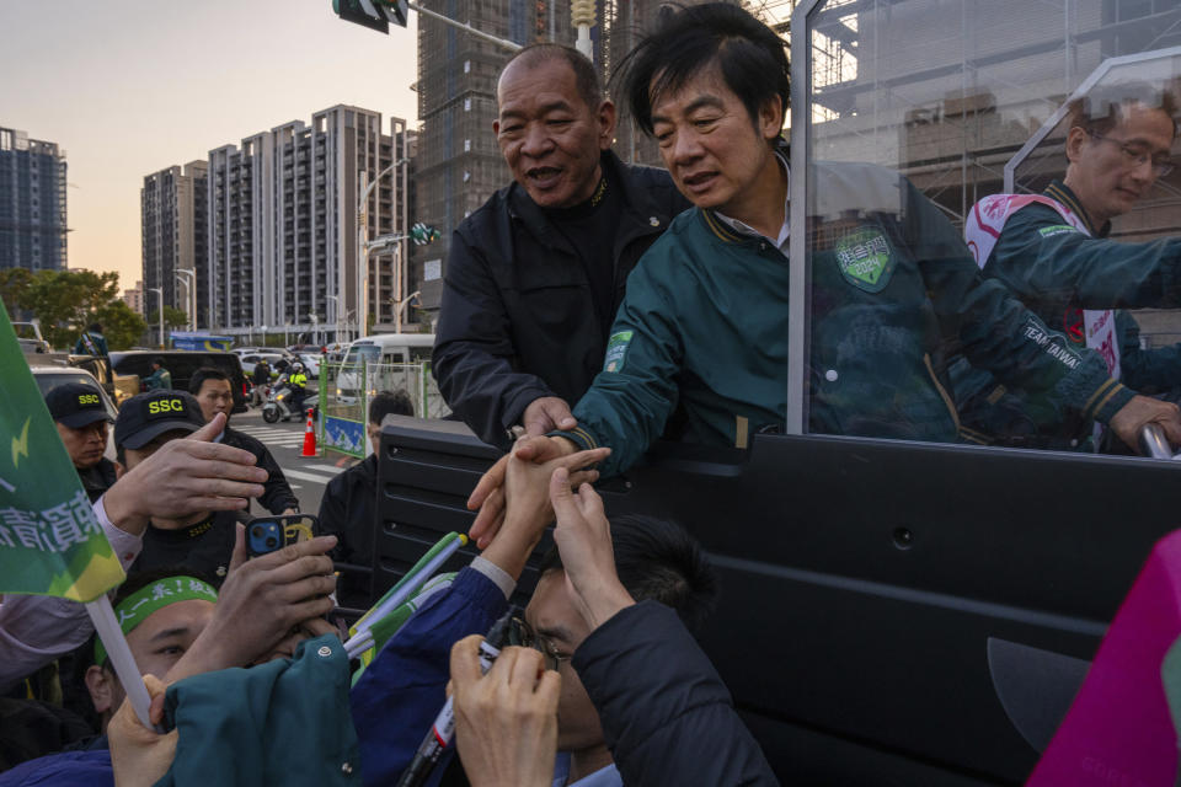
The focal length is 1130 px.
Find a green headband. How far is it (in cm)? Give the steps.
Position in the image: (155, 603)
Edge pixels: (95, 640), (199, 579)
Span in the image = √((199 - 95)² + (640 - 579)²) = 121 px
Actual span ≈ 19.8 cm
Distance from the camera = focal length · actual span / span in the image = 1130 · 19.8 / 121 = 184.9 cm
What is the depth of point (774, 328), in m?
1.690
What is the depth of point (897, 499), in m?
1.422
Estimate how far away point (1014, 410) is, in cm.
145.3
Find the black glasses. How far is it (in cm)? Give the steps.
Position in the image: (1139, 155)
Edge pixels: (1088, 132), (1171, 171)
Span in the image = √((1171 - 1088)² + (171 - 132)²) = 92 px
Actual span ≈ 11.2 cm
Distance from the camera = focal length · actual span / span in the image = 1130 · 11.2 / 92 = 137.6 cm
